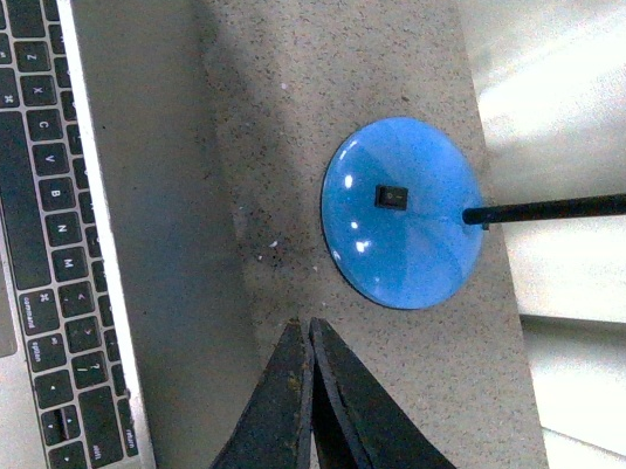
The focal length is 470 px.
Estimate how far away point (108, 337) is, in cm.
25.2
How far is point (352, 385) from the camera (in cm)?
7.7
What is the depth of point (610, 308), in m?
0.324
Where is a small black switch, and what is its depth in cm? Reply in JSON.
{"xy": [391, 195], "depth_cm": 29.8}
